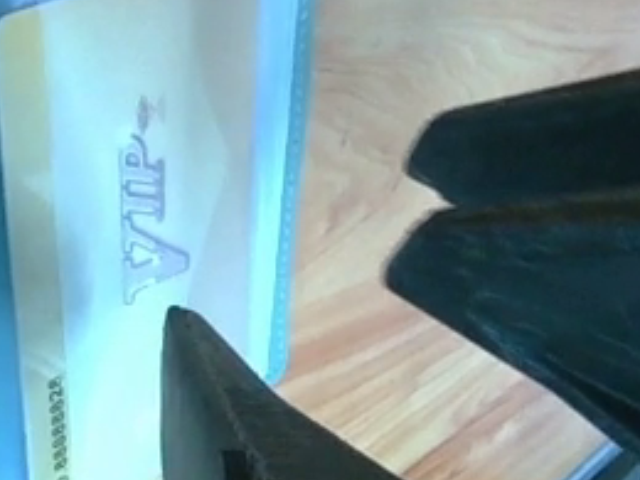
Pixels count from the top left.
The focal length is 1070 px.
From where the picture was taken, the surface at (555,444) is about 45.9 cm away.
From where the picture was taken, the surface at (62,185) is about 14.4 cm away.
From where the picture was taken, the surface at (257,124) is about 18.9 cm away.
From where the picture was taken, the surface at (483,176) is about 18.4 cm away.
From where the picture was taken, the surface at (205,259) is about 18.2 cm away.
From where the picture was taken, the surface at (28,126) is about 13.5 cm away.
